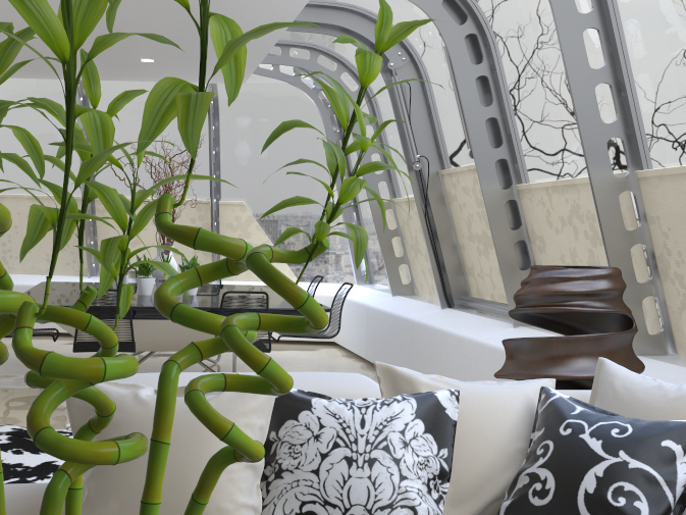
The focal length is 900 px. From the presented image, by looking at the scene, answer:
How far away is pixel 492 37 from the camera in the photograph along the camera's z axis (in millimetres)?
6258

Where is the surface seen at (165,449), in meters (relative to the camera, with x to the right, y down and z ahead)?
(-0.18, 0.20, 0.93)

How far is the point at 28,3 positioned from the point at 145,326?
6.76 m

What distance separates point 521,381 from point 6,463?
3.35 meters

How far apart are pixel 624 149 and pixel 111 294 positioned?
4.79 meters

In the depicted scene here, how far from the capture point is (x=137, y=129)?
35.8 feet

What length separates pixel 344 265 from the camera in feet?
37.4

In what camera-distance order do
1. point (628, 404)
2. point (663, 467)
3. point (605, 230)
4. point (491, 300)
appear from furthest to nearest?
point (491, 300), point (605, 230), point (628, 404), point (663, 467)

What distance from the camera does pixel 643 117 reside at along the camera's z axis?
479 cm

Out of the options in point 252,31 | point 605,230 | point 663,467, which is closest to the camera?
point 252,31

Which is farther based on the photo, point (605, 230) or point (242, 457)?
point (605, 230)

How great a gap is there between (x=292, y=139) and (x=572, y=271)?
726cm

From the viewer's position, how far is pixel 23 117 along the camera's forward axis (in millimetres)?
10920

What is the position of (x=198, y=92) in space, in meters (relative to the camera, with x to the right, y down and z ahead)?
(-0.14, -0.16, 0.86)

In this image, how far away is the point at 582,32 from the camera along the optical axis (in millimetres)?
4821

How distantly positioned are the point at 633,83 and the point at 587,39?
0.47 m

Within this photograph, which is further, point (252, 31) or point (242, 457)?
point (252, 31)

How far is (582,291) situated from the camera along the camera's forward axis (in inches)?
155

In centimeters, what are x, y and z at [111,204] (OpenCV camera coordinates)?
(-26, -6, 102)

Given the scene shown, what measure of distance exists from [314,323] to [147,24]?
6.56 m

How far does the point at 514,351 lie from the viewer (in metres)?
4.10

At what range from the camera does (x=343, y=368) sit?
29.8 feet

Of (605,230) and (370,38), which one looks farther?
(370,38)
